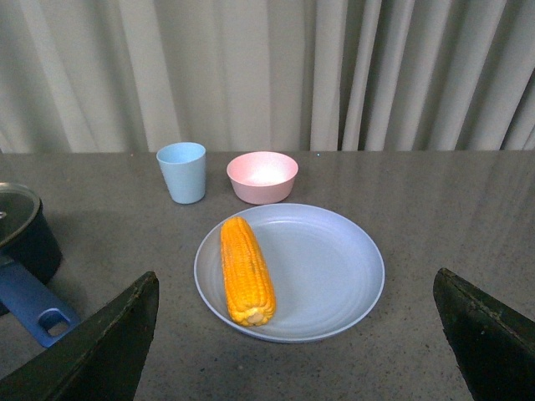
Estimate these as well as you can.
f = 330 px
range to the corn (mm): 329
depth reading for the pot handle (mm): 260
gripper opening for the corn (mm): 48
